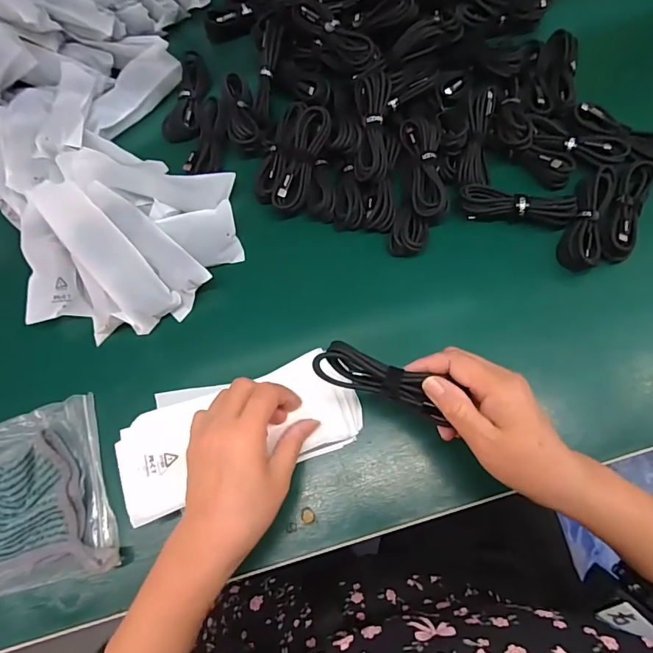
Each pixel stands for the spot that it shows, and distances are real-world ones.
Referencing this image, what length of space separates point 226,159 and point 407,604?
1.505 feet

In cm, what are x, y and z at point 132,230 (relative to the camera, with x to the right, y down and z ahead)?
(-18.4, -9.1, 41.7)

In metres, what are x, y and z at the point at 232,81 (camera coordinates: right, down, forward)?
(-0.109, -0.282, 0.507)

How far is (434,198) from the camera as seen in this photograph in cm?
43.2

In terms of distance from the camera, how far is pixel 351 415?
383 millimetres

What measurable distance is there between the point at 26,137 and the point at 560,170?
1.805 feet

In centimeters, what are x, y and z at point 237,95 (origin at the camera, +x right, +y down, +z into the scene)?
(-10.1, -26.1, 49.8)

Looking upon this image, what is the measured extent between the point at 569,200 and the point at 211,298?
0.36 meters

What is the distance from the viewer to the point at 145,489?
0.34 m

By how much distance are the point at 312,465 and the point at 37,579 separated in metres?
0.23

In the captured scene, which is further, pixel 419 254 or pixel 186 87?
pixel 186 87

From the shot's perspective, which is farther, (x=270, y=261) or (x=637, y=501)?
(x=270, y=261)

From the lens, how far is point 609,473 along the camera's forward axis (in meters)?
0.30

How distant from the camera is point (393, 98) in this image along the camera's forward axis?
0.47 meters

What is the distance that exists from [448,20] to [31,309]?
53.1 cm

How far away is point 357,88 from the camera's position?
1.506 feet

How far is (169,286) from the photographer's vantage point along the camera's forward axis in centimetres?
41.9

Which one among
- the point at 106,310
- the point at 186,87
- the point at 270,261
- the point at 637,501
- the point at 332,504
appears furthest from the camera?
the point at 186,87

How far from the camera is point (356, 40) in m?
0.47

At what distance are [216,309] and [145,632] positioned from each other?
0.26 metres

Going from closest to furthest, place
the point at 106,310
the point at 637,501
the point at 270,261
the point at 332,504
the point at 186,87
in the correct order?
1. the point at 637,501
2. the point at 332,504
3. the point at 106,310
4. the point at 270,261
5. the point at 186,87

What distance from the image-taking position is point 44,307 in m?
0.41

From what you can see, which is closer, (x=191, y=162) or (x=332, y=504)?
(x=332, y=504)
